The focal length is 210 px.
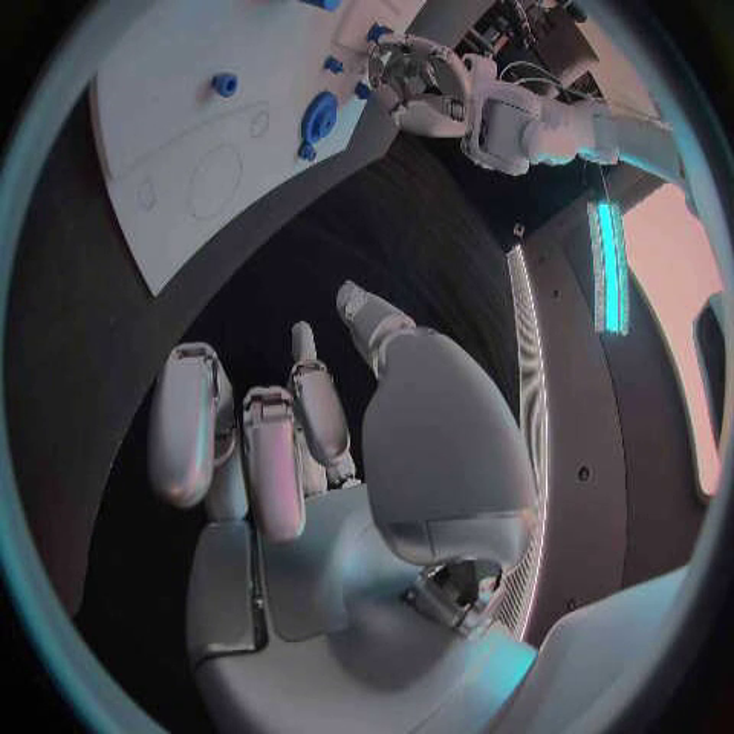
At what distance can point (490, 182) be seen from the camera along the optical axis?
74.61 inches

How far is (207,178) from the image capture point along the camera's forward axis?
120mm

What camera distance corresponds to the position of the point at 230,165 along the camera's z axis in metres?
0.135

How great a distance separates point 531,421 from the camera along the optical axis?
116.3 cm

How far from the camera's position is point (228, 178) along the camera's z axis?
143 mm

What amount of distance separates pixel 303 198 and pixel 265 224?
0.111m

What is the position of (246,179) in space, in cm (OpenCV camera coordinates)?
(-12.4, -16.4, 16.9)

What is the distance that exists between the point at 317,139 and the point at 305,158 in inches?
1.03

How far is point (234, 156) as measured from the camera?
131 mm

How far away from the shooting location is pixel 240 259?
276 mm

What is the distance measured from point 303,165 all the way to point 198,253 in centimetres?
18.5

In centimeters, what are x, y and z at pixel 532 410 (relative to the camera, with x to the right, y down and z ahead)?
(125.2, 25.0, 119.4)

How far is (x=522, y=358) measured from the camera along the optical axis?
1471 millimetres

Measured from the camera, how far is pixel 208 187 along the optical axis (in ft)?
0.421

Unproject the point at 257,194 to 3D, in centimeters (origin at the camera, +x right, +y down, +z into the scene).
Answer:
(-12.8, -17.2, 20.5)
